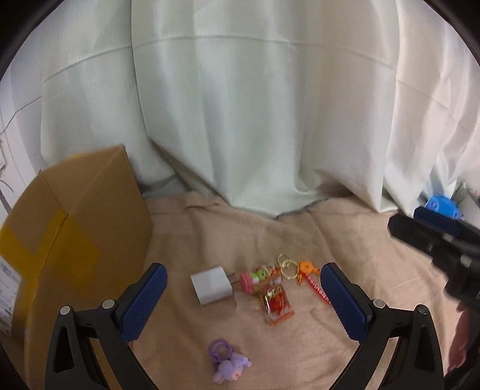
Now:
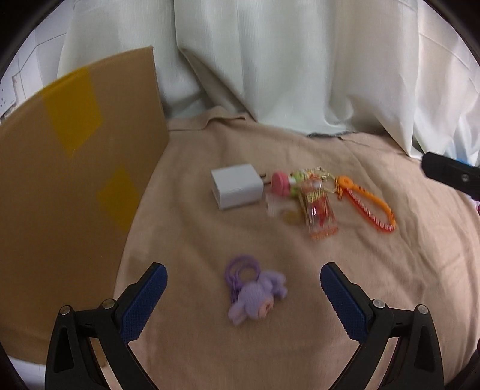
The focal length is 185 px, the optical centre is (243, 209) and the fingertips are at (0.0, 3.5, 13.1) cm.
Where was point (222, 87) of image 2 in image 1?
[194, 175]
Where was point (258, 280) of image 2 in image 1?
[230, 359]
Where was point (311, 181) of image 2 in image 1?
[272, 278]
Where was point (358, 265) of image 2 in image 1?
[310, 339]
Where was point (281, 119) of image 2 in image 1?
[252, 199]
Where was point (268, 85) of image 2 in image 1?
[238, 167]
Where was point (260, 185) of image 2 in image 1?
[229, 286]
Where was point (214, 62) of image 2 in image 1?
[183, 155]
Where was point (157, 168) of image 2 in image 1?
[146, 261]
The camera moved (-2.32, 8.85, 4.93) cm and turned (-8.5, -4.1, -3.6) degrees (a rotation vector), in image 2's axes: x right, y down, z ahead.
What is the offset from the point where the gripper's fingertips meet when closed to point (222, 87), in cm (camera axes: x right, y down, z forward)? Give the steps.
Same point in image 1: (194, 175)
Lens distortion: too large to triangulate
Estimated depth ≈ 24.8 cm
Right of the camera ≈ -3.3 cm
Down from the camera ≈ -19.6 cm
Offset = (right, down, depth) - fingertips = (-3.3, -19.6, 24.8) - (0.0, 3.5, 13.1) = (-3.3, -23.1, 11.7) cm
Between the fingers? no
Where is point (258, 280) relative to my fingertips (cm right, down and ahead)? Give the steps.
Same point in image 1: (230, 359)
Lens distortion: too large to triangulate
Estimated depth ≈ 13.0 cm
Right of the camera ≈ 1.2 cm
Down from the camera ≈ 5.3 cm
Offset = (right, down, depth) - fingertips = (1.2, 5.3, 13.0) - (0.0, 3.5, 13.1) = (1.2, 1.8, -0.1) cm
Between the fingers? maybe
